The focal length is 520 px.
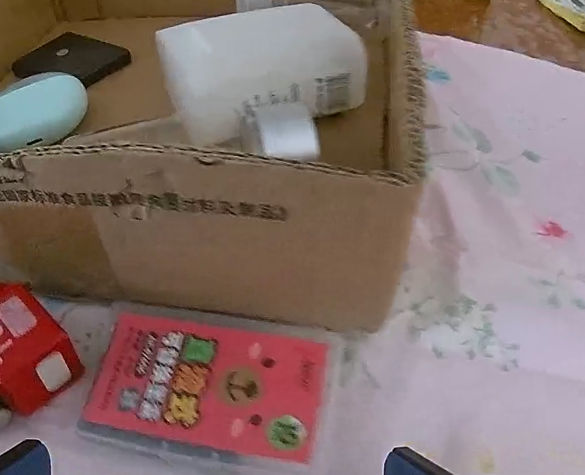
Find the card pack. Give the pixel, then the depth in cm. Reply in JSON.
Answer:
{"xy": [208, 400], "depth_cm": 16.2}

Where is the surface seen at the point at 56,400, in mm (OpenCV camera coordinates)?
(-86, 58, 168)

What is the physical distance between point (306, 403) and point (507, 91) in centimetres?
25.5

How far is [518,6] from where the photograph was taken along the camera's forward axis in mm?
431

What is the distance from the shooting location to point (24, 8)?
30.4 cm

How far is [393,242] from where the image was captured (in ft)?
0.48

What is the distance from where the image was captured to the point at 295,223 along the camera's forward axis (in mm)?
146

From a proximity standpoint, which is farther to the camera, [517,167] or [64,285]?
[517,167]

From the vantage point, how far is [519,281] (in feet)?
0.69

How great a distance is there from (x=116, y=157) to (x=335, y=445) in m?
0.11

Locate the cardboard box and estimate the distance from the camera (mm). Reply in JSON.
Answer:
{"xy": [124, 239], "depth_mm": 162}

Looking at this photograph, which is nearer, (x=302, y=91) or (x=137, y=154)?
(x=137, y=154)

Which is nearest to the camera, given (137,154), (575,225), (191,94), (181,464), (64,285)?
(137,154)

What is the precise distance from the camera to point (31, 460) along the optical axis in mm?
101

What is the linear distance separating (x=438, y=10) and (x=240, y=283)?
345 mm

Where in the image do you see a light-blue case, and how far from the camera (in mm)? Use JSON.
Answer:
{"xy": [30, 110], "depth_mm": 225}

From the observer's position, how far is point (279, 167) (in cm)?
13.2

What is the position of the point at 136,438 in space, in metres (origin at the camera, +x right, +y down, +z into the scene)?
(-0.052, 0.067, 0.159)

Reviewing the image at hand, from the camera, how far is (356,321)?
17.9 centimetres

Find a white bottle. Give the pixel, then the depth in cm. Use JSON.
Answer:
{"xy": [264, 65], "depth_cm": 21.0}
